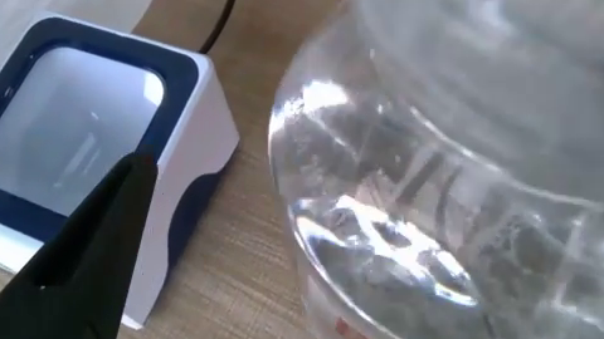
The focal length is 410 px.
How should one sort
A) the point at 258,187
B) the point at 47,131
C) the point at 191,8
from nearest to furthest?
the point at 47,131, the point at 258,187, the point at 191,8

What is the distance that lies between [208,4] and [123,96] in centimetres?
13.4

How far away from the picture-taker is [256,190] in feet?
0.736

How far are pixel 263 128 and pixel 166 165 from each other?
80 mm

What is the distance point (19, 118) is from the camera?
0.180 meters

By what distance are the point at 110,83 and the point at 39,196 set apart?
0.194 feet

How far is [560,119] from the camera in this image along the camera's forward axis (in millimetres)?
241

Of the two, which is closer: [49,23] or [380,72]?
[49,23]

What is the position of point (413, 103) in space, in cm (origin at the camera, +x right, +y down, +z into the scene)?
(6.5, -3.9, 24.3)

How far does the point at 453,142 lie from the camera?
0.231 metres

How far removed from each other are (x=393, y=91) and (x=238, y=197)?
0.361ft

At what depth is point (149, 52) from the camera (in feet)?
0.624

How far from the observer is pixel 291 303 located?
197 millimetres

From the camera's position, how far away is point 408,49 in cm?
26.0

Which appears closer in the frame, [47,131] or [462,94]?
[47,131]

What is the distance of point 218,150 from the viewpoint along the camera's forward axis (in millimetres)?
214

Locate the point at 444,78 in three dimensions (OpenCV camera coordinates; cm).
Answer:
(8.7, -5.5, 25.4)

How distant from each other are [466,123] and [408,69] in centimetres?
4.8

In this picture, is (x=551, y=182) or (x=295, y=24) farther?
(x=295, y=24)

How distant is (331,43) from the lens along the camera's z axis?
0.261 m

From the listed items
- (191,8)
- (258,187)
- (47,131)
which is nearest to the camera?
(47,131)

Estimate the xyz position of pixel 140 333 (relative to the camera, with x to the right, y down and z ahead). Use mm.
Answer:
(-76, 78, 189)

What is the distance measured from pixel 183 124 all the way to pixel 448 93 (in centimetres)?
15.8
